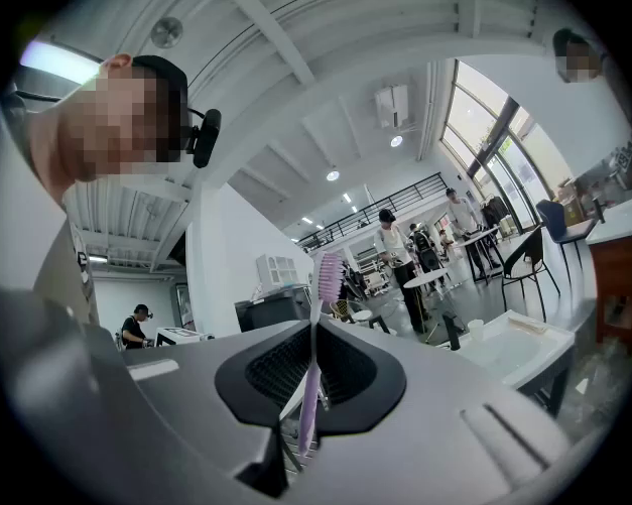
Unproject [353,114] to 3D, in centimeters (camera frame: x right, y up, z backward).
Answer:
(118.6, 438.1, -377.0)

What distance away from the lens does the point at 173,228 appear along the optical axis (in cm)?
177.0

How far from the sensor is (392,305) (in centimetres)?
312.3

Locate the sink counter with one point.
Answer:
(518, 341)

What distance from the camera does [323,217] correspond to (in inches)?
293.11

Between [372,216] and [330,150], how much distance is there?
3149 mm

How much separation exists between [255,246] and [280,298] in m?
2.119

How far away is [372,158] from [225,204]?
613.0 cm

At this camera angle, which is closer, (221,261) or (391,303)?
(221,261)

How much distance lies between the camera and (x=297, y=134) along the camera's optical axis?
4.358 metres

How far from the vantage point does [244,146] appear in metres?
1.155

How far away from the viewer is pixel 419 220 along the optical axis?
18.568ft

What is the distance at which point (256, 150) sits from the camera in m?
1.245

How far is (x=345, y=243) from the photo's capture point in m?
6.218

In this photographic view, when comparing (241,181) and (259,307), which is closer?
(259,307)

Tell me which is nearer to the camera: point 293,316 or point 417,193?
point 293,316

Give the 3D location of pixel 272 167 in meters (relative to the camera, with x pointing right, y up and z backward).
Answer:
(-1.685, 3.278, -5.352)

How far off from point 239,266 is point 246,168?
4.173 m
